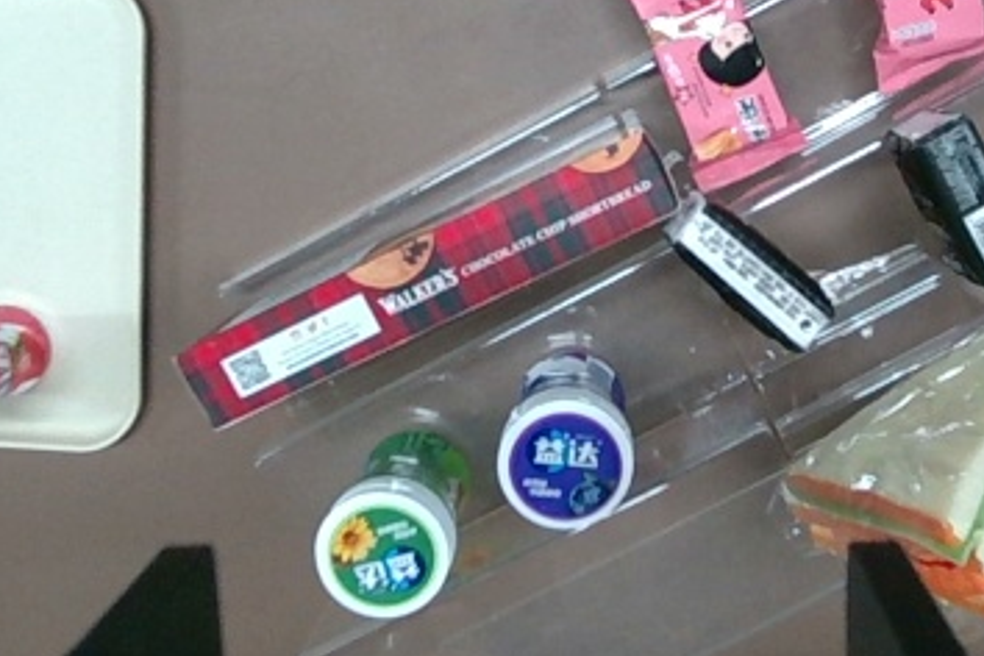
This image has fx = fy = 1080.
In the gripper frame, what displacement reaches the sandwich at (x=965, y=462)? 12.8 centimetres right, 6.5 centimetres down, 19.7 centimetres forward
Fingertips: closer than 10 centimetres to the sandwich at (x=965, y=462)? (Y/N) N
